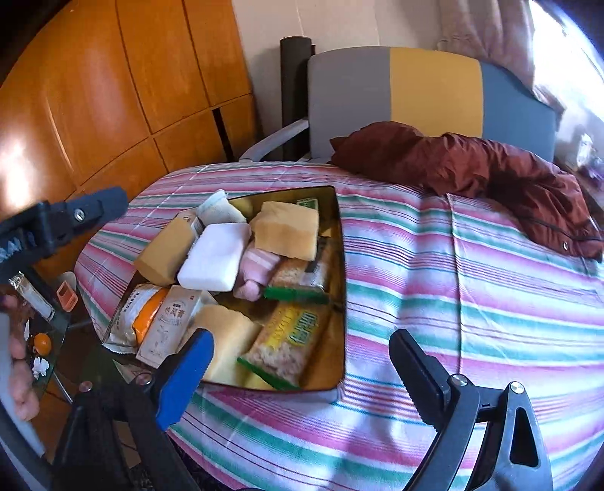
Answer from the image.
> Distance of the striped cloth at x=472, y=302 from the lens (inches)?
8.2 in
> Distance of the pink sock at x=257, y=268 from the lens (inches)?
9.3 in
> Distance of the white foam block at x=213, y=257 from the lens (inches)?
9.0 in
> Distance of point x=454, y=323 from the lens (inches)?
7.8 in
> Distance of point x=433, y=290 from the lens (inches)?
9.1 in
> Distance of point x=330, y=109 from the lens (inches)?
32.9 in
